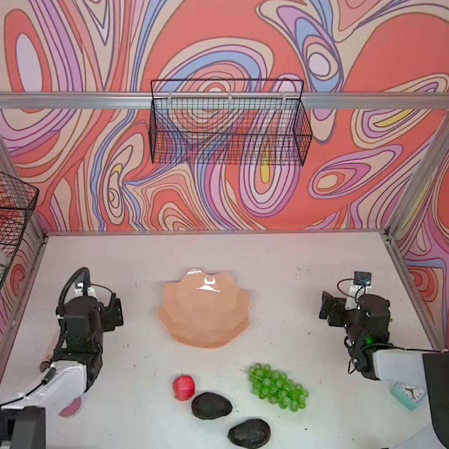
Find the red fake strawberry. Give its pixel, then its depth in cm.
(184, 387), 84.9 cm
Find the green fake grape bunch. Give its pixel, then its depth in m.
(275, 387), 0.852 m
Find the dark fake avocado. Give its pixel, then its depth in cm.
(207, 405), 82.1 cm
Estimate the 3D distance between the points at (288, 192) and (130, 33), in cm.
62.5
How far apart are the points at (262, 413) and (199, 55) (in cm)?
85.6
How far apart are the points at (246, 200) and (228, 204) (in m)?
0.060
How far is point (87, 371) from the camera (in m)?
0.646
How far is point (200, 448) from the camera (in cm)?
83.7
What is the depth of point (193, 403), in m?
0.842
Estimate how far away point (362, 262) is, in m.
1.183
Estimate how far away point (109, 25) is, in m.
0.817
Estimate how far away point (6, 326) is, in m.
1.058
